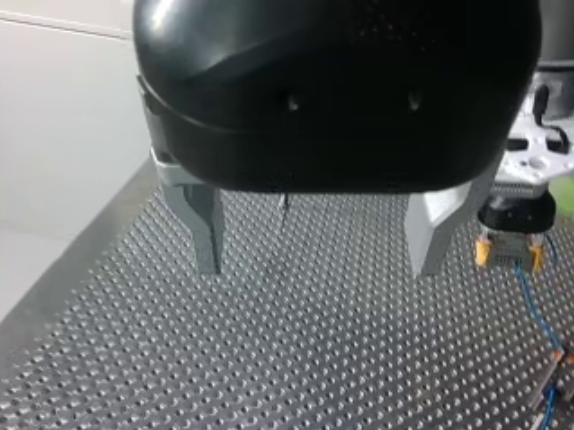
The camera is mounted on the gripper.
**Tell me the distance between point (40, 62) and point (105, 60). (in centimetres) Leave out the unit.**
19.0

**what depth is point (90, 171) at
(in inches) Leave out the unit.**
66.3

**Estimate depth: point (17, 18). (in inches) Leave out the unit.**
57.6

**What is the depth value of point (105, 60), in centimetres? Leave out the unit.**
149.0

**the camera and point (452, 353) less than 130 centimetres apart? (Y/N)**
Y.

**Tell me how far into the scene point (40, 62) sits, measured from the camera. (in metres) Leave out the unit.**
1.518

